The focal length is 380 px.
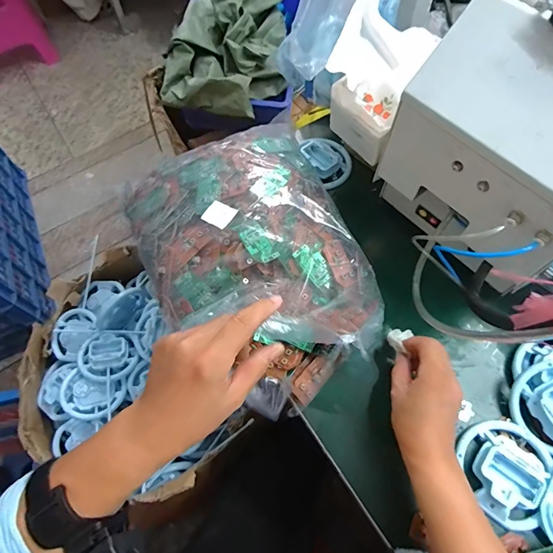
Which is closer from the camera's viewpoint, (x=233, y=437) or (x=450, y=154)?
(x=450, y=154)

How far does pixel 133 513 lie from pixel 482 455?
0.595 metres

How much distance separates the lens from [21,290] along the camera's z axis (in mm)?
1145

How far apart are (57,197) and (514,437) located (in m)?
1.645

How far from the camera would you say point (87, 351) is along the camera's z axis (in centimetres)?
69.1

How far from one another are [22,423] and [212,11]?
1.071 m

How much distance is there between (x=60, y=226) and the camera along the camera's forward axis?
58.40 inches

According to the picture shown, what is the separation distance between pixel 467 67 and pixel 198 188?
12.57 inches

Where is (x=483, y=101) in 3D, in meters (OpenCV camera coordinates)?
(0.192, -0.163, 0.356)

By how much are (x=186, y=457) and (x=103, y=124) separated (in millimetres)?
1613

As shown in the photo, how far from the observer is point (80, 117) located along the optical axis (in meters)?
1.772

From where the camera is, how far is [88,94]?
1.864 m

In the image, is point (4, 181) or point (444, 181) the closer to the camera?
point (444, 181)

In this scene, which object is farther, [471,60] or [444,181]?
[444,181]

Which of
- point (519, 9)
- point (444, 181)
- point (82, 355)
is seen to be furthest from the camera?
point (82, 355)

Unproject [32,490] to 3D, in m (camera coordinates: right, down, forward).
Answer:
(-0.190, 0.167, 0.298)

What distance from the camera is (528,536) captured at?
1.309 ft

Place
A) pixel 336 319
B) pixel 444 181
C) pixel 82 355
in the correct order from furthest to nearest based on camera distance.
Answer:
pixel 82 355 > pixel 336 319 > pixel 444 181

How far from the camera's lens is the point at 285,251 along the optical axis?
1.510 ft

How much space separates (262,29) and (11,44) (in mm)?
1676

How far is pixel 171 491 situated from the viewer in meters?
0.573

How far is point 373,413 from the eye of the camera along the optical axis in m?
0.498

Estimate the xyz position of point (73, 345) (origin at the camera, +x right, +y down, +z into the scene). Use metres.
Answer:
(-0.390, 0.133, 0.734)
